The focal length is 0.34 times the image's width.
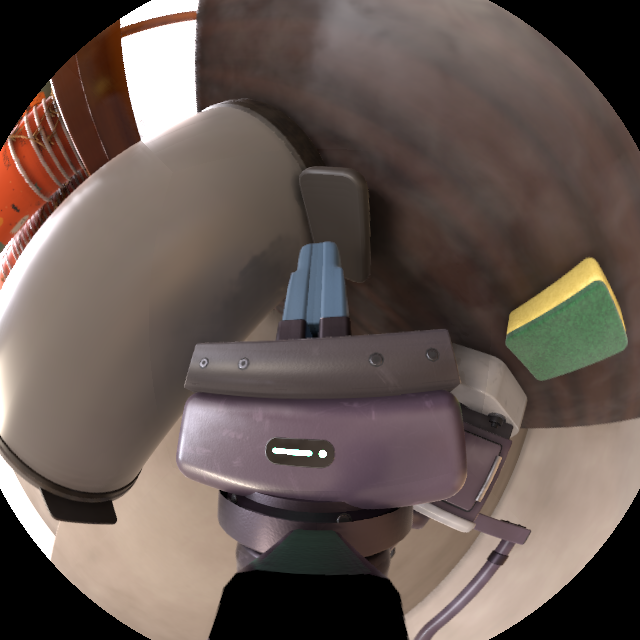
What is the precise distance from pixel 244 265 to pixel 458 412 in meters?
0.14

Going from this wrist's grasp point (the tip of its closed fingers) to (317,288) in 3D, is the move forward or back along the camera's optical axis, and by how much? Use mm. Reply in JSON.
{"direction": "back", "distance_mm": 35}

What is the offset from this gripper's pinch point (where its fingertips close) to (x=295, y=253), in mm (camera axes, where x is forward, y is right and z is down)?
(42, -22, -22)

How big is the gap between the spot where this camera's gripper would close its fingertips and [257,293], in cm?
5.8

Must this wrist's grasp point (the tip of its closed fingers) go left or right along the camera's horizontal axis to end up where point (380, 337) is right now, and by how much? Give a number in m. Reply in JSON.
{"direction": "right", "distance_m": 0.017}

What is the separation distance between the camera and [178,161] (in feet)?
0.29

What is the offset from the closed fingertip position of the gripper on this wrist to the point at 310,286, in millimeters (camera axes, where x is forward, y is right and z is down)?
(-33, -7, 17)

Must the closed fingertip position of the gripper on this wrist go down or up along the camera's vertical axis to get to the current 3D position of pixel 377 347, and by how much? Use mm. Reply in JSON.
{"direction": "down", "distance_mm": 40}

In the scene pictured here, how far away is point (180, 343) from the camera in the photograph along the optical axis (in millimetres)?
115

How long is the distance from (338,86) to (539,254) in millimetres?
174

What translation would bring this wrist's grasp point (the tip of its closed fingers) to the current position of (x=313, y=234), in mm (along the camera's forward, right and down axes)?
(36, -8, -37)

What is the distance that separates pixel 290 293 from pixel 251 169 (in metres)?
0.09

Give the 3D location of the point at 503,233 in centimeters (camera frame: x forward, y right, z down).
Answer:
(10.0, 12.1, -5.7)

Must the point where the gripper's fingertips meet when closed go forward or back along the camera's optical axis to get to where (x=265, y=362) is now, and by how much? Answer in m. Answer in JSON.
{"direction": "back", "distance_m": 0.059}

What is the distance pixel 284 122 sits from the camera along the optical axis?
119mm

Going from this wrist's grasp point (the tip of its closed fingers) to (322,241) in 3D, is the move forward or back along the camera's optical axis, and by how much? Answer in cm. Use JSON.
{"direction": "forward", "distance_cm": 3.6}

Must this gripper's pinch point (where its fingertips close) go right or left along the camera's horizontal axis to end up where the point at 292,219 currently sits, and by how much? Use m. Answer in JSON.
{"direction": "left", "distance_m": 0.023}

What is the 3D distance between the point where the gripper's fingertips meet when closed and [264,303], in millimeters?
69

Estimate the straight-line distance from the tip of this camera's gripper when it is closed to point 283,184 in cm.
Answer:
7.0

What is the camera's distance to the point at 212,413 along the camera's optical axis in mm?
60
